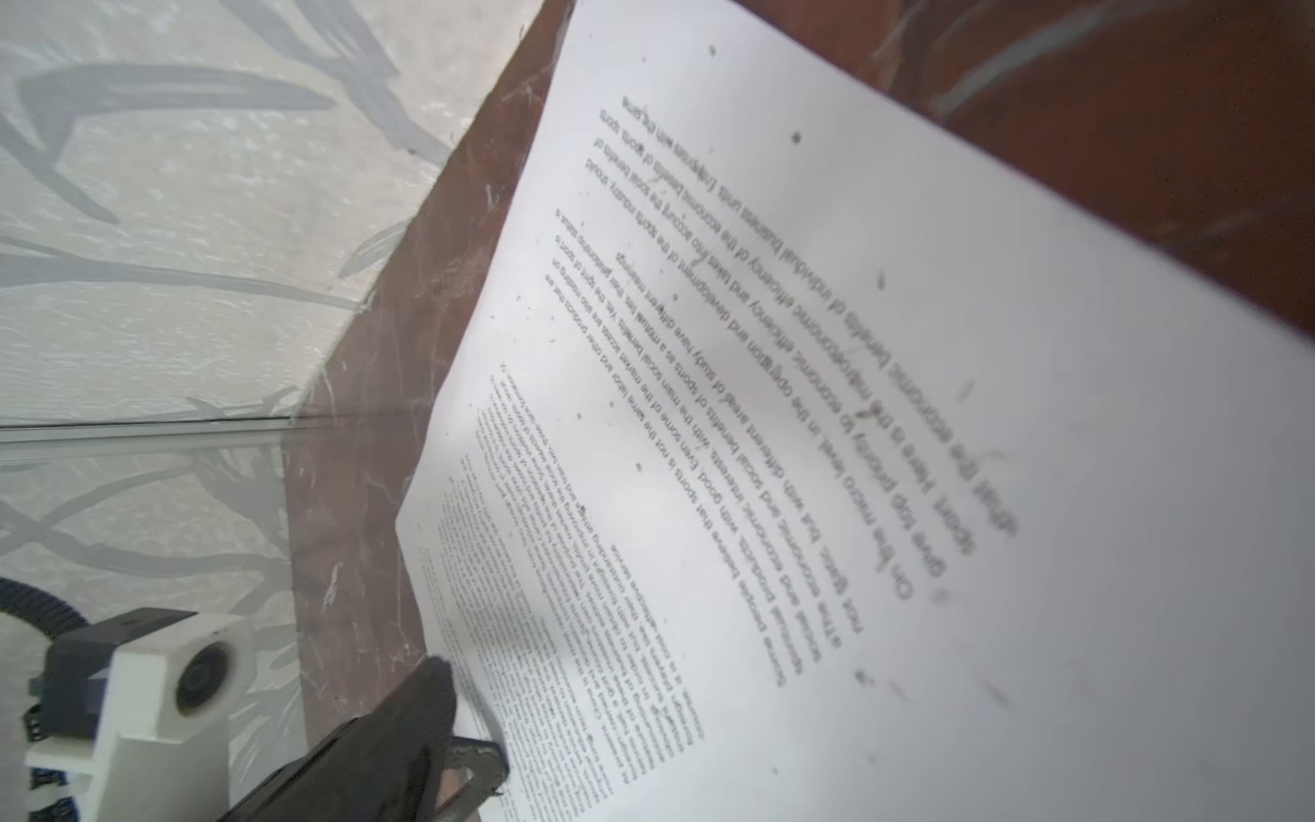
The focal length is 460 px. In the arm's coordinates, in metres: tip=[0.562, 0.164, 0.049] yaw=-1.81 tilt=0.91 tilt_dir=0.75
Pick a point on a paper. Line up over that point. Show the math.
Paper: at (856, 523)
Spot straight below the gripper: (730, 626)
Error right in the image ≈ 0.031 m
Error up in the image ≈ 0.029 m
Image right, in the arm's axes = (cos(yaw), sin(yaw)) = (cos(-1.81), sin(-1.81)) = (-0.237, -0.972)
Image up, in the arm's axes = (-sin(yaw), cos(yaw)) = (0.972, -0.237)
Move = error right · image right + error up · image up = 0.031 · (-0.237, -0.972) + 0.029 · (0.972, -0.237) = (0.021, -0.037) m
New position = tip + move = (0.562, 0.164) + (0.021, -0.037) = (0.583, 0.127) m
Length of the move = √(0.021² + (-0.037)²) = 0.043 m
Lined up before the move (within 0.02 m)? 0.043 ≥ 0.02, so no
